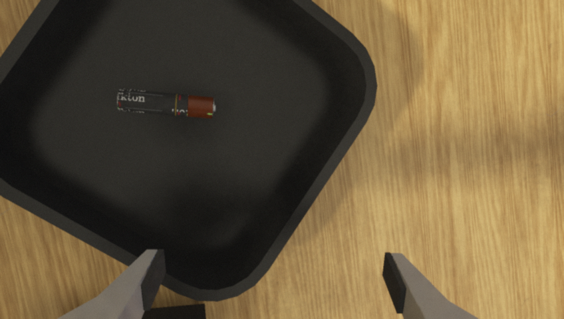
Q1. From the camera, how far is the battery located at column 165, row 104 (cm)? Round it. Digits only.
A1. 20

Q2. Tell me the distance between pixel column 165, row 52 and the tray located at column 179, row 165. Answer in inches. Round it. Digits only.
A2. 2

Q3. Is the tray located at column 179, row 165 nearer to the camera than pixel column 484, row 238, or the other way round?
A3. tray located at column 179, row 165

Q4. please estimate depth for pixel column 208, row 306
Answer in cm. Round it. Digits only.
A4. 23

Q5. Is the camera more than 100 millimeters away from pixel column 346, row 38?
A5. yes

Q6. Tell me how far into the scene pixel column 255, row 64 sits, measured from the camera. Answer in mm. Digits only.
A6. 217

